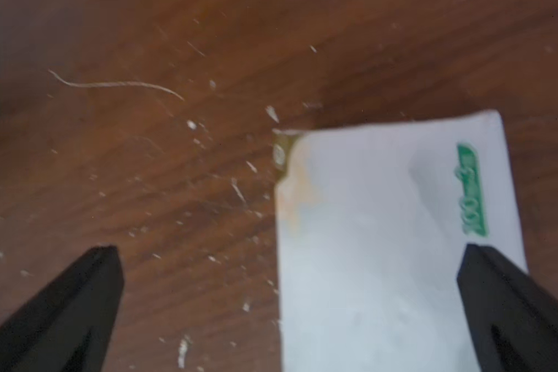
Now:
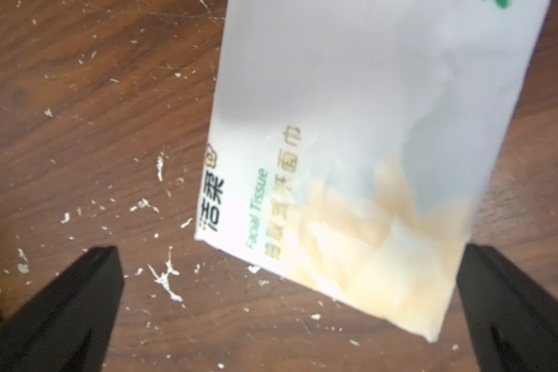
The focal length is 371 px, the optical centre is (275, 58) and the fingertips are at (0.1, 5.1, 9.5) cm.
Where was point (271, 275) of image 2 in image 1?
out of view
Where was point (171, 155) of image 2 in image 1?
[195, 340]
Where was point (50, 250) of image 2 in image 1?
out of view
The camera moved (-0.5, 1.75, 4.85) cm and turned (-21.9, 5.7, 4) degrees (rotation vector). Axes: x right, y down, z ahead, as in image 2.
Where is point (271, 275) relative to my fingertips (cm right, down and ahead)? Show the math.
Same point in image 1: out of view, so can't triangulate
Estimated depth ≈ 19.2 cm
Right of the camera ≈ -0.3 cm
Down from the camera ≈ 10.5 cm
From the fingertips = (right, down, depth) − fingertips = (-0.3, 10.5, 19.2) − (0.1, 5.1, 9.5) = (-0.4, 5.4, 9.7) cm
Between the fingers? no
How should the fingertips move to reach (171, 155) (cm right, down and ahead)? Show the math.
Same point in image 1: (195, 340)
Lens distortion: small, but non-square pixels can throw off triangulation
Estimated depth ≈ 20.1 cm
Right of the camera ≈ -5.7 cm
Down from the camera ≈ 4.9 cm
From the fingertips = (right, down, depth) − fingertips = (-5.7, 4.9, 20.1) − (0.1, 5.1, 9.5) = (-5.8, -0.2, 10.6) cm
Between the fingers? no
